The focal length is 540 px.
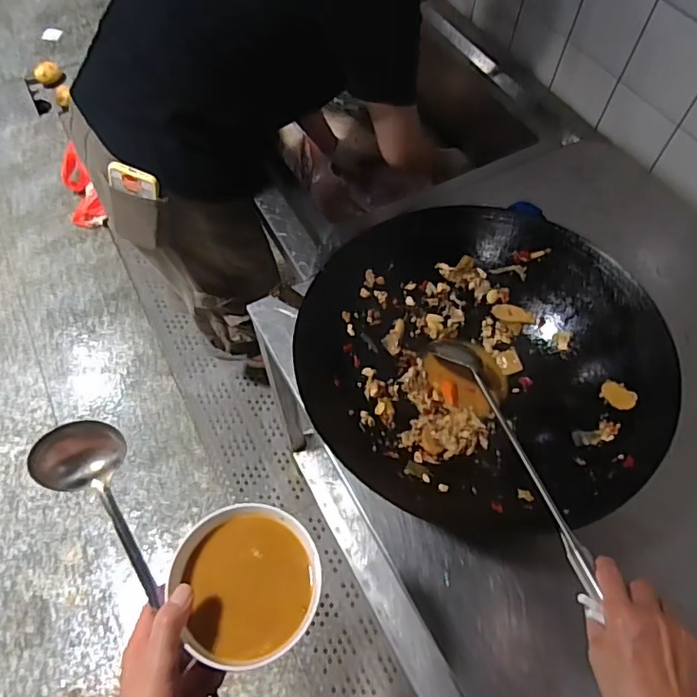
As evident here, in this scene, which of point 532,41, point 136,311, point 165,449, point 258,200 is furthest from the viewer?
point 136,311

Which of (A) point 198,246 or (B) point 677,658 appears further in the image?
(A) point 198,246

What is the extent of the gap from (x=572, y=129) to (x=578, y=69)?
0.09 meters

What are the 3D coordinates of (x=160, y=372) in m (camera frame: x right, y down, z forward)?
(-0.480, 0.060, 1.381)

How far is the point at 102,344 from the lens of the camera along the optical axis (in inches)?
54.75

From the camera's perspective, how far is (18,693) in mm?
1000

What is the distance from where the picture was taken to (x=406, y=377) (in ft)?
2.30

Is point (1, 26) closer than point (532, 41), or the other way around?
point (532, 41)

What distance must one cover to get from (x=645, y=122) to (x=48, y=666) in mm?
1423

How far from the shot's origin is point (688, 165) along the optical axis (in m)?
0.81

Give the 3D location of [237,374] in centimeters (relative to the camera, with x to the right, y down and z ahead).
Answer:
(-28.8, 6.6, 140.3)

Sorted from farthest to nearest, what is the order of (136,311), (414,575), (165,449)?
(136,311)
(165,449)
(414,575)

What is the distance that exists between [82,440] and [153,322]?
109.9cm

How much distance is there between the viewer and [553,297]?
716 mm

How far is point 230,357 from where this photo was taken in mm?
1227

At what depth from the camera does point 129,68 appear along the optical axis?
67.9cm

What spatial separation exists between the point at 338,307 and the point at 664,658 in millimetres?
471

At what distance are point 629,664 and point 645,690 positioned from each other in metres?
0.02

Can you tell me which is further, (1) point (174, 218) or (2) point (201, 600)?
(1) point (174, 218)

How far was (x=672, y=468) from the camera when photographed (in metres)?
0.68

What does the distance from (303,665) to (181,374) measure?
72.7cm

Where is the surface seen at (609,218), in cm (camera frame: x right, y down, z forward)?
(41.5, -20.6, 83.9)

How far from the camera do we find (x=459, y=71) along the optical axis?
1.04 metres
